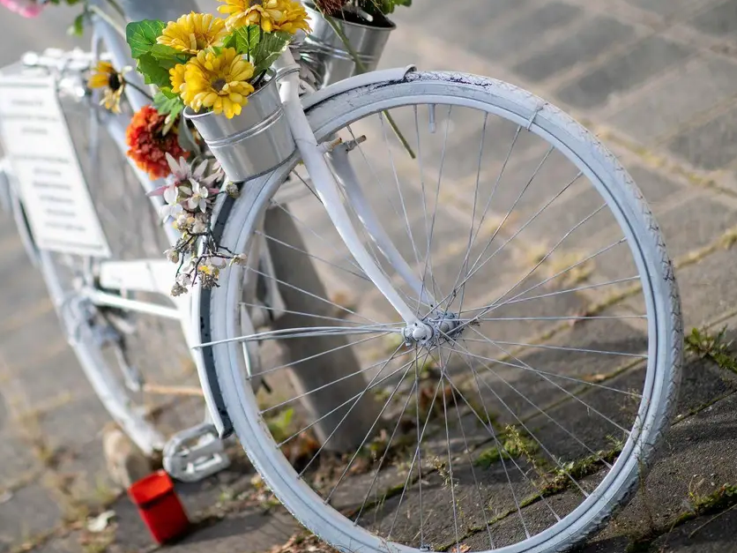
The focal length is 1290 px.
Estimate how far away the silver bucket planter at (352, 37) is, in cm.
253.3
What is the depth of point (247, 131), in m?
2.336
